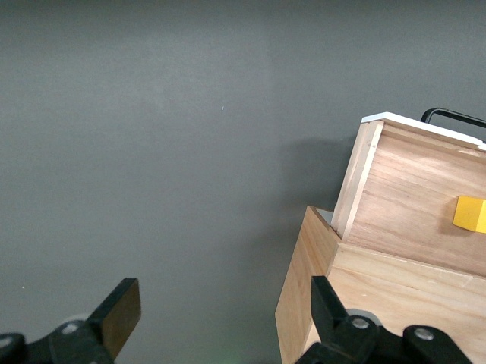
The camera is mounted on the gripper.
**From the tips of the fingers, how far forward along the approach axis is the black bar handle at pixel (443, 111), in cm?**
About 28.0 cm

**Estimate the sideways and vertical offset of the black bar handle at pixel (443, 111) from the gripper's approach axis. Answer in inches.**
Right: 11.9 in and up: 5.8 in

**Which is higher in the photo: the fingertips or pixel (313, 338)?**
The fingertips

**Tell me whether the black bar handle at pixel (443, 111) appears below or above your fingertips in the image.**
Above

